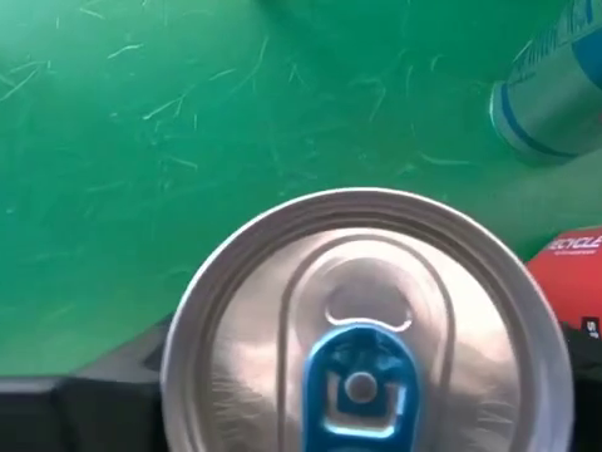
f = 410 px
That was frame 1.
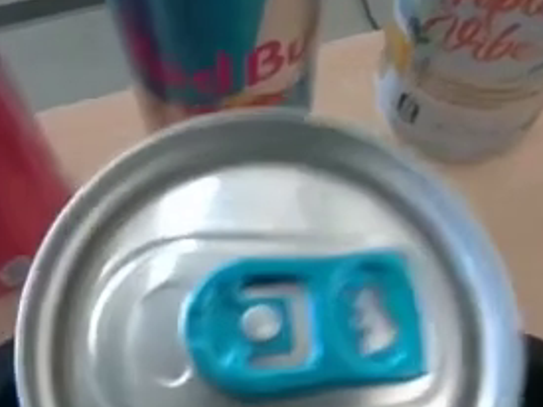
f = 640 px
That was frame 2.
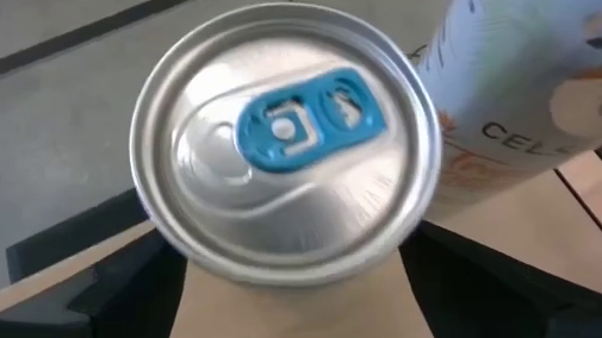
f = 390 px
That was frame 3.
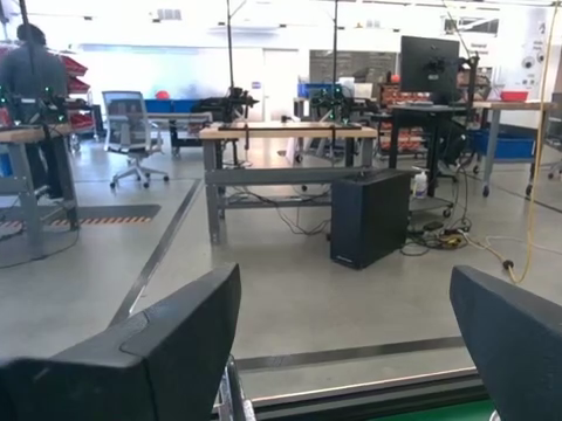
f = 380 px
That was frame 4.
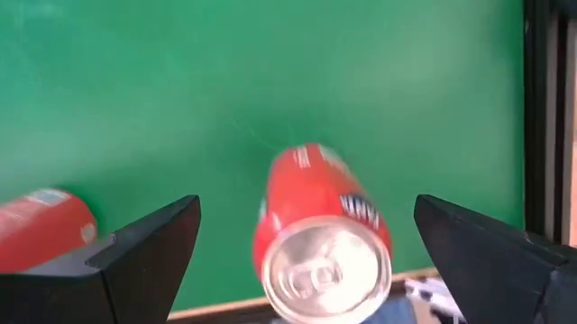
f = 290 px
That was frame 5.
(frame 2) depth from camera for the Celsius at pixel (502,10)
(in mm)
167
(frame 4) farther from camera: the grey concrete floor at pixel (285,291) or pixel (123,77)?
pixel (123,77)
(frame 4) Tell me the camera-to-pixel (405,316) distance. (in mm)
1727
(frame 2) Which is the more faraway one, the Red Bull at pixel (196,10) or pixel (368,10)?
pixel (368,10)
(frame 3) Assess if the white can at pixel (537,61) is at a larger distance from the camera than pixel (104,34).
no
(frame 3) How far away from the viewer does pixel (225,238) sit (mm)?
69
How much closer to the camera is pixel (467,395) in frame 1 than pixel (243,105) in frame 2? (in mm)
99
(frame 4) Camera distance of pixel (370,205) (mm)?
2148
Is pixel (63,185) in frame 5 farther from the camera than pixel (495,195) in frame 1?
yes
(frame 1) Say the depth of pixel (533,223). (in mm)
181
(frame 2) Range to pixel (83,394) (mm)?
74
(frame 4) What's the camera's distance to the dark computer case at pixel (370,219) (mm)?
2167
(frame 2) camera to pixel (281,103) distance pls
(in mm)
170
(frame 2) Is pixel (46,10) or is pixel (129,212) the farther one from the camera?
pixel (46,10)
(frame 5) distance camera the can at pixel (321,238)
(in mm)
119
